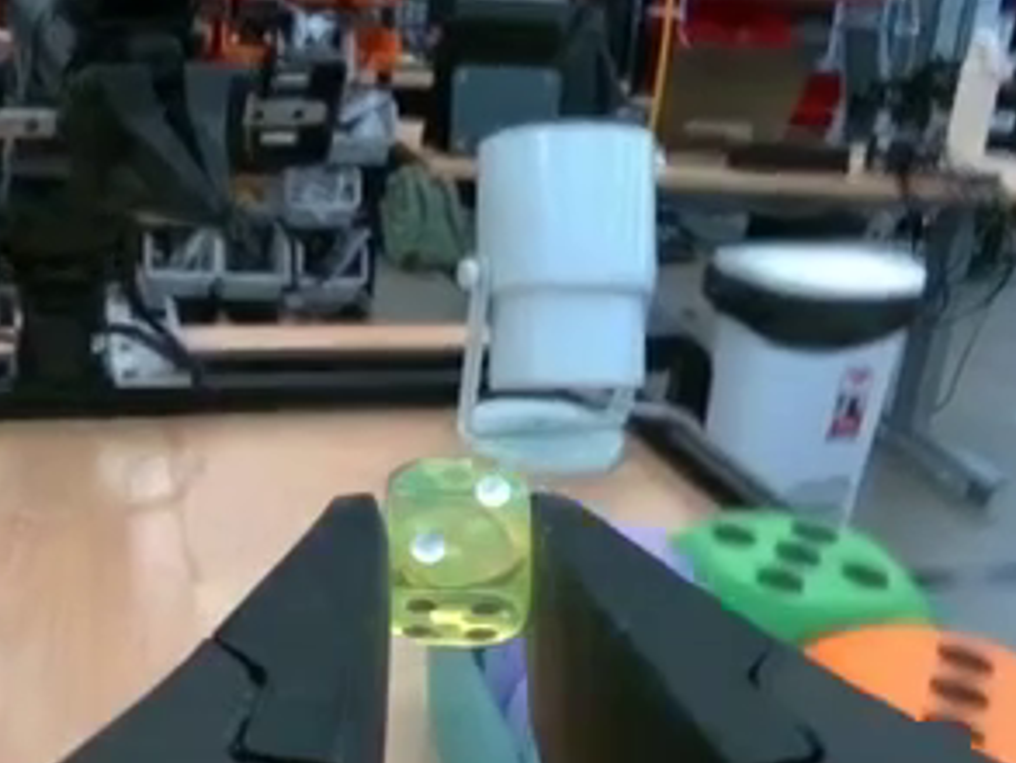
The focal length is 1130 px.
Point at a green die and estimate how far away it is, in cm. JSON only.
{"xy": [792, 570], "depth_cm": 39.0}
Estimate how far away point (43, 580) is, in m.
0.514
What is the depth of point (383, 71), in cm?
225.8
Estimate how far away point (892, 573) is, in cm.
39.1
